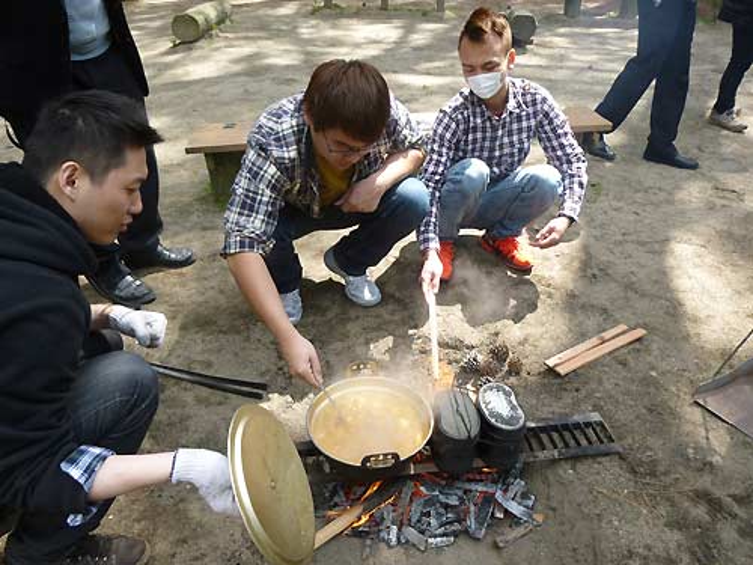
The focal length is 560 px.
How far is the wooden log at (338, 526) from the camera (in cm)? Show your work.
Edge pixels: (313, 546), (363, 505)
Physical size ≈ 24.1 cm
Apparent size = √((363 - 313)² + (546 - 505)²) = 65 px
Depth = focal length · physical size / apparent size = 560 · 24.1 / 65 = 207.6 cm
